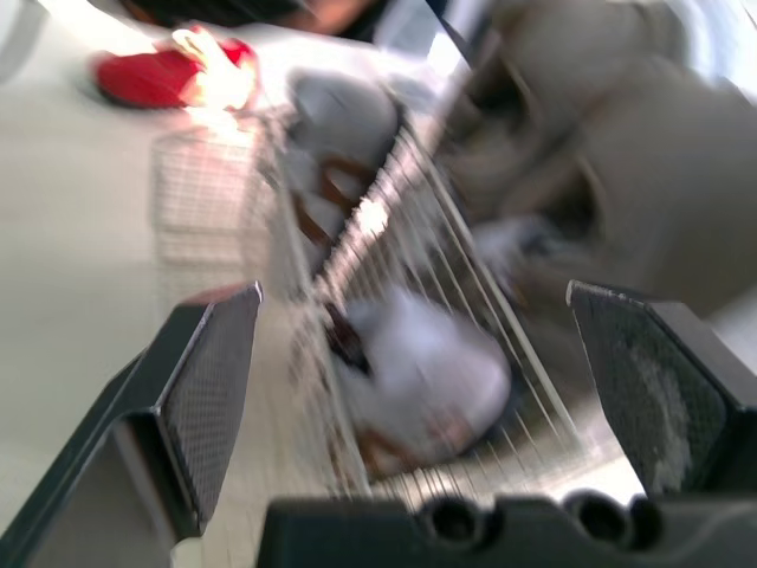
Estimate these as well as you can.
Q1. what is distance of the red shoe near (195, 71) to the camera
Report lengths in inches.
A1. roughly 17.9 in

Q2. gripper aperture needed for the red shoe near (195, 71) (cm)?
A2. roughly 7.3 cm

